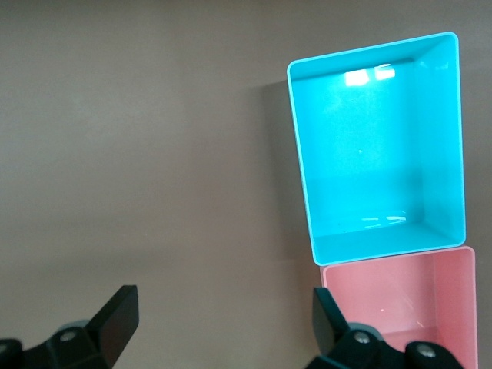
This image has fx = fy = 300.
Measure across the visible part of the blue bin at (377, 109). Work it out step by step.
Actual span: about 32.4 cm
Edge pixels: (370, 47), (400, 254)
Span in pixels = sqrt((400 - 370)^2 + (254 - 47)^2) = 209 px
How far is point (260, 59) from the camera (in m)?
0.521
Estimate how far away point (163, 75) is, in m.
0.532
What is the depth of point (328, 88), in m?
0.527
